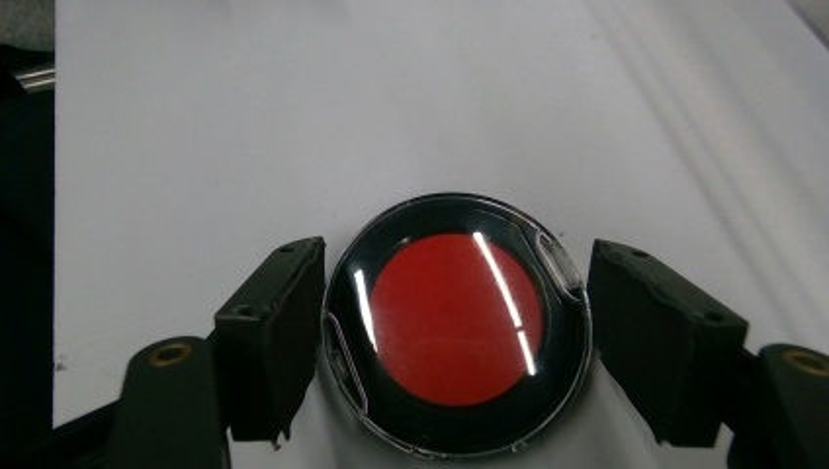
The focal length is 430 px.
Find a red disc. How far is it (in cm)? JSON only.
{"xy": [452, 327], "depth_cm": 9.6}
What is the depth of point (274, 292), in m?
0.070
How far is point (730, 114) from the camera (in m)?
0.126
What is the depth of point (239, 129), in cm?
12.8
